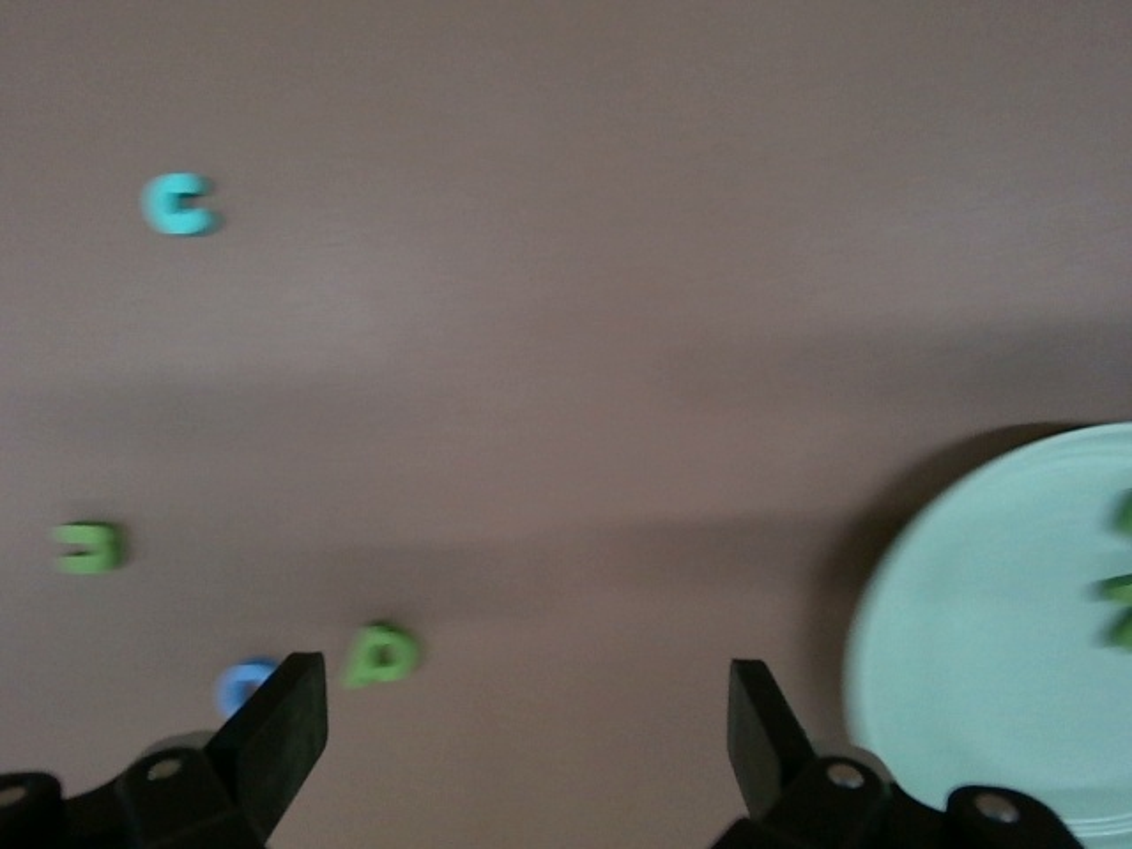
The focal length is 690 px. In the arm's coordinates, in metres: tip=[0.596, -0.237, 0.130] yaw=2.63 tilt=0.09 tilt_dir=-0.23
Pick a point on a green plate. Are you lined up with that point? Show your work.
Green plate: pixel (987, 676)
Going straight down, the gripper lands at: (574, 540)
Gap right in the picture: about 0.173 m
Gap up in the picture: about -0.057 m
Picture right, in the arm's axes = (cos(yaw), sin(yaw)) = (cos(2.63), sin(2.63)) = (-0.872, 0.490)
Picture up, in the arm's axes = (-sin(yaw), cos(yaw)) = (-0.490, -0.872)
Move = gap right * picture right + gap up * picture up = 0.173 * (-0.872, 0.490) + (-0.057) * (-0.490, -0.872) = (-0.123, 0.134) m
New position = tip + move = (0.596, -0.237) + (-0.123, 0.134) = (0.473, -0.103) m
Length of the move = sqrt((-0.123)^2 + 0.134^2) = 0.182 m
Lined up (within 0.02 m)? 0.182 >= 0.02, so no
